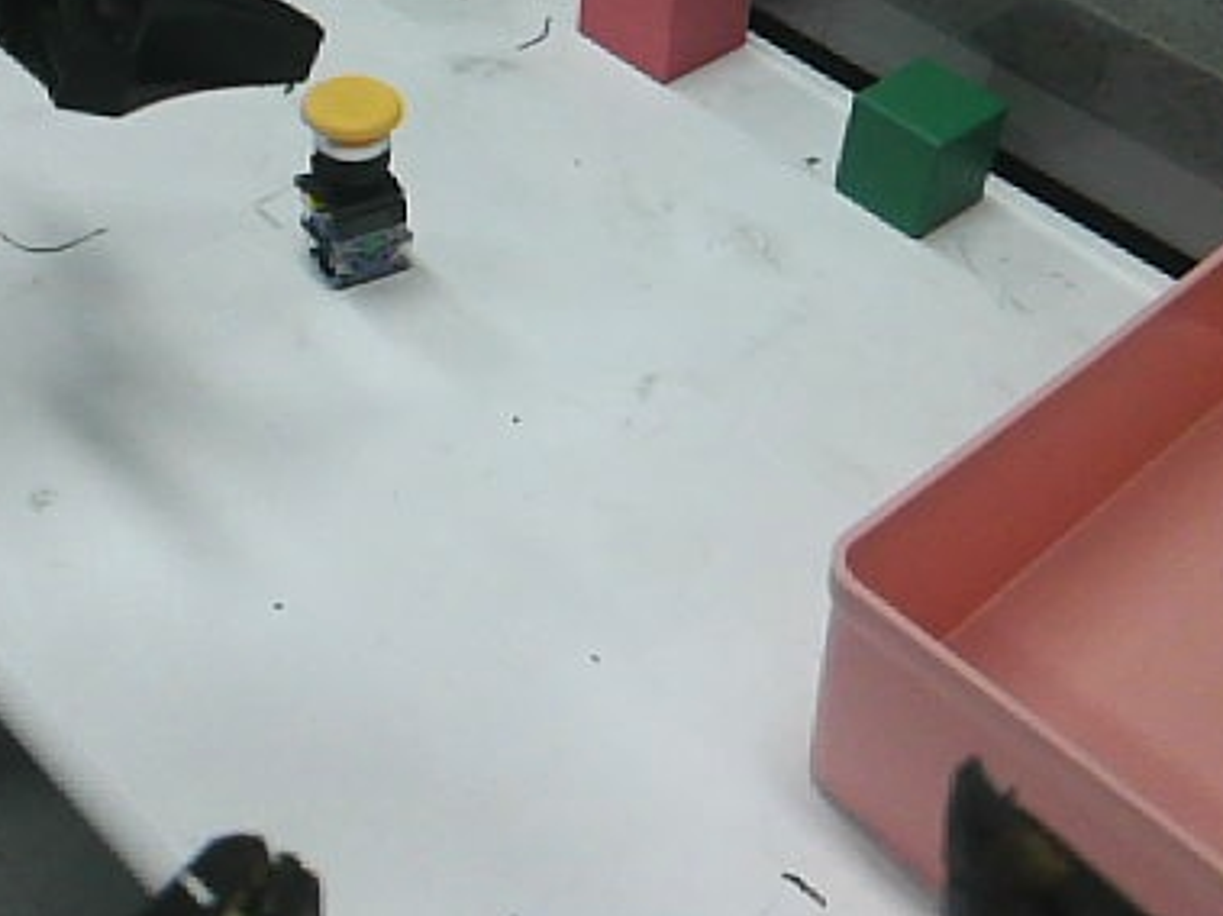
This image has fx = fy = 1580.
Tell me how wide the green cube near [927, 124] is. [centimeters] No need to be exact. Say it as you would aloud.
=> seven centimetres
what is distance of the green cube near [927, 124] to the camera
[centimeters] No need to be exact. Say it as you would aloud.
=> sixty-six centimetres
